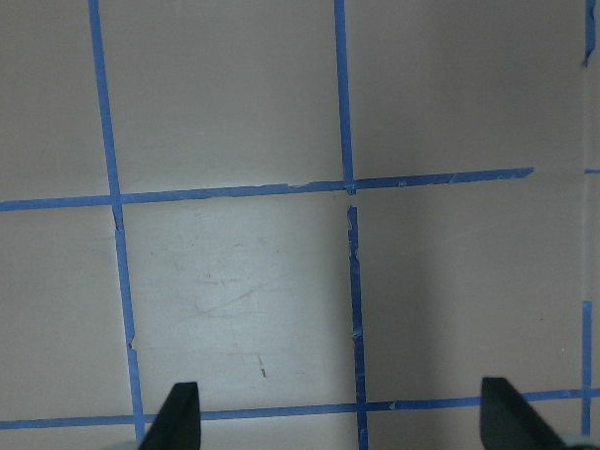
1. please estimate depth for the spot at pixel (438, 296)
48.1 centimeters
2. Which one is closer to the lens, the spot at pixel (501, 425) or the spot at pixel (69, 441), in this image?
The spot at pixel (501, 425)
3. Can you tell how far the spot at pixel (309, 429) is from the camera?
49.9 centimeters
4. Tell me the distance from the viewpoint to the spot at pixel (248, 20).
45.0 centimeters
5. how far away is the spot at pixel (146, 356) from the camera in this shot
49.1 centimeters
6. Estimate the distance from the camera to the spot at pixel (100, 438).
50.3 centimeters
